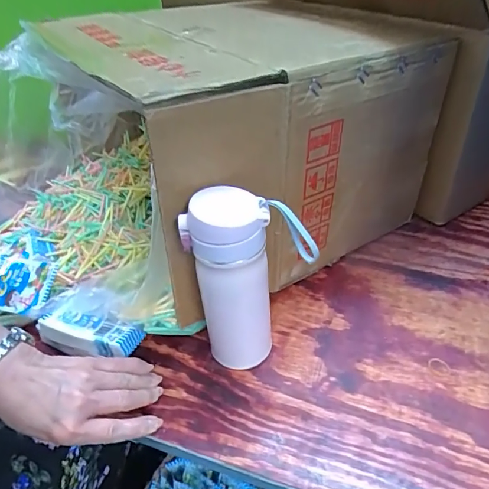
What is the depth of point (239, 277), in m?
0.375
